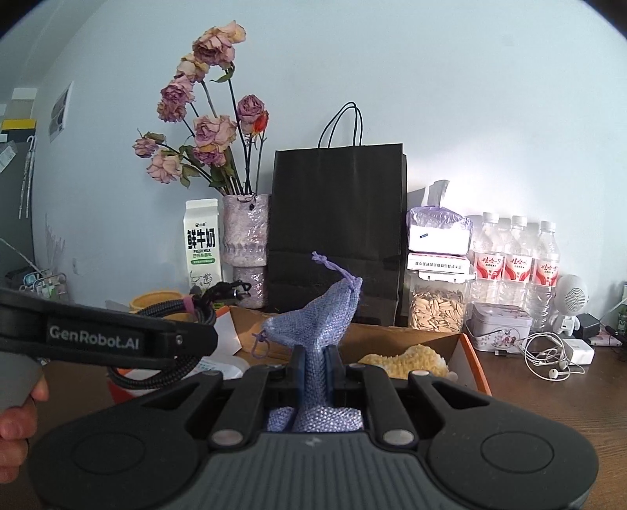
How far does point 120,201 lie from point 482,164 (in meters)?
1.17

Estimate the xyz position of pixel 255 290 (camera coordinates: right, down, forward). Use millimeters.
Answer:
(-126, 17, 614)

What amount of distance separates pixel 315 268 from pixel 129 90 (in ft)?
3.46

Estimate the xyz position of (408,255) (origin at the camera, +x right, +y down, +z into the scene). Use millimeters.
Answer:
(141, -41, 424)

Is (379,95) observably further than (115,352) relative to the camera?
Yes

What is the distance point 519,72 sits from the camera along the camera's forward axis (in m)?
0.37

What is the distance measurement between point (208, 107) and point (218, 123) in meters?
0.29

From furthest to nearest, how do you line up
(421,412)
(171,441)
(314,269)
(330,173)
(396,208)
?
(314,269), (330,173), (396,208), (421,412), (171,441)

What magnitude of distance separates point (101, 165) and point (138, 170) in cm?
32.4

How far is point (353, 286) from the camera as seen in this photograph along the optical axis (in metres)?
0.18

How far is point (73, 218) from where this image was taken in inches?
43.76

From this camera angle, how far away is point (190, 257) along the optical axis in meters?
0.56

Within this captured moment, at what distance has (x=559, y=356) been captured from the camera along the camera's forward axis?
342 mm

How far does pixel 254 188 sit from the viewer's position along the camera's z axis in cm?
61.2

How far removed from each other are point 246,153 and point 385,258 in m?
0.32

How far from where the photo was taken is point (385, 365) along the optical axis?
0.912 ft

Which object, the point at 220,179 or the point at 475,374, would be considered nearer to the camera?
the point at 475,374

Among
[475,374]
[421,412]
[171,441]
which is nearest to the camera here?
[171,441]

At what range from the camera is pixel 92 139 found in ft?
3.03

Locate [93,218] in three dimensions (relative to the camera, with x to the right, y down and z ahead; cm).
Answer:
(-99.9, -29.3, 101.7)

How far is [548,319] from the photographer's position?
0.45 metres

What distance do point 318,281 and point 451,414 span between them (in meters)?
0.48

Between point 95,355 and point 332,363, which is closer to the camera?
point 95,355
